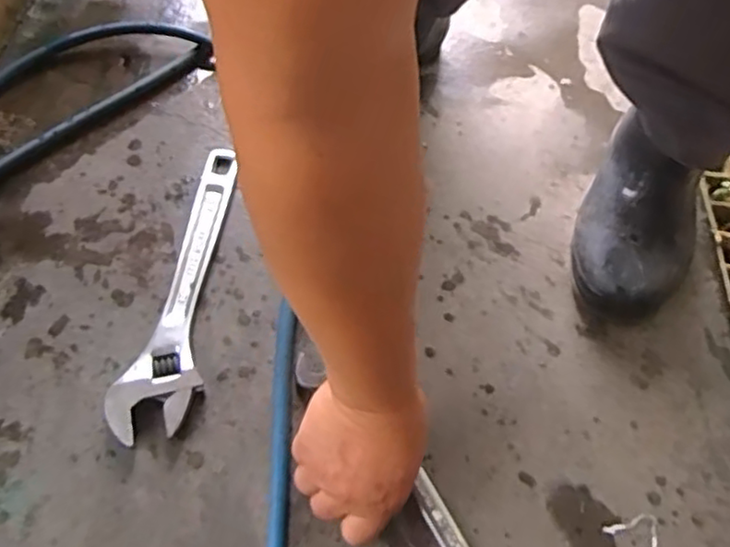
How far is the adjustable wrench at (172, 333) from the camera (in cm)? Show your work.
Opposite edges: (235, 159), (116, 439)
True size across the line of sight ≈ 27.3 cm
Size in pixels = sqrt((235 - 116)^2 + (439 - 159)^2) = 304 px
Focal length ≈ 670 px
Depth = focal length * true size / size in pixels = 670 * 27.3 / 304 = 60.2 cm
